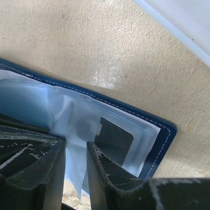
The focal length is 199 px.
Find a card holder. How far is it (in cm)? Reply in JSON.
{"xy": [159, 146], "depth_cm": 13.4}
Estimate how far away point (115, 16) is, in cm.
11.3
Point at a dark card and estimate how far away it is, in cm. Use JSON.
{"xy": [115, 139], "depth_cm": 14.7}
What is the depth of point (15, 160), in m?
0.138
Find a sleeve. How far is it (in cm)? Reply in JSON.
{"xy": [76, 123], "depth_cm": 15.6}
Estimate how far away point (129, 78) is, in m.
0.126
